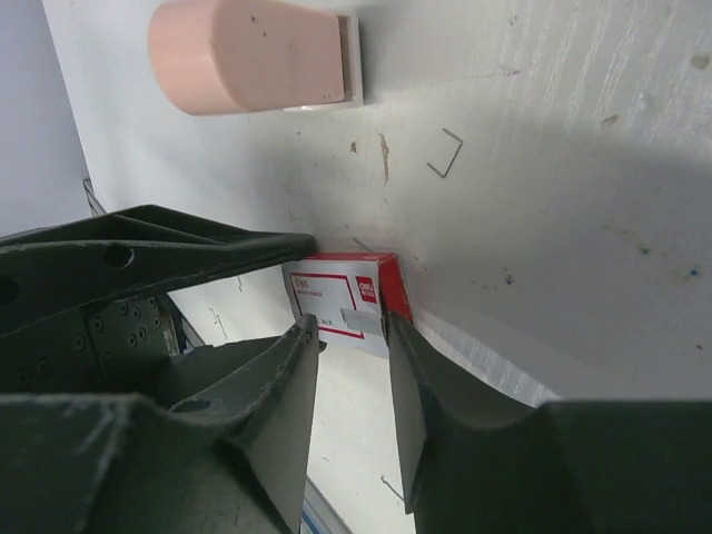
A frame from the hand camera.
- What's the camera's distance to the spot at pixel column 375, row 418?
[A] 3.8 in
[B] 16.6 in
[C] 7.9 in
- [C] 7.9 in
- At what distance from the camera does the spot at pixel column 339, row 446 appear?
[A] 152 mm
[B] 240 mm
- [B] 240 mm
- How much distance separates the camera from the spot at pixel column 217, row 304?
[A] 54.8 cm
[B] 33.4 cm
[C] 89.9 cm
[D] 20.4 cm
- [B] 33.4 cm
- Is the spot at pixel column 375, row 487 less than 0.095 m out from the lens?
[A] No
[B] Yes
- [A] No
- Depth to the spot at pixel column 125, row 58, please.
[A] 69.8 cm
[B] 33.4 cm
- [B] 33.4 cm
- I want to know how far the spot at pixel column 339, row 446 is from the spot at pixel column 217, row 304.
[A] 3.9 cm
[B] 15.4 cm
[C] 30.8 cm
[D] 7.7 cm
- [B] 15.4 cm
